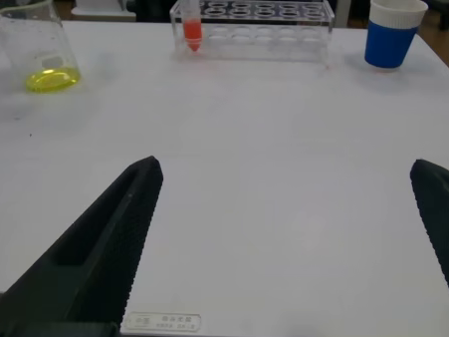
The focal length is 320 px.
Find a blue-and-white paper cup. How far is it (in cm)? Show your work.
Position in the image: (396, 15)
Endpoints: (368, 30), (413, 35)
Apparent size = √((413 − 368)² + (35 − 30)²) = 45 px
Actual size ≈ 6.2 cm
Distance = focal length × actual size ÷ apparent size = 320 × 6.2 ÷ 45 = 44.1 cm
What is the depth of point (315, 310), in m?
0.227
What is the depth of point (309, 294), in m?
0.236
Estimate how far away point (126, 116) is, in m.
0.398
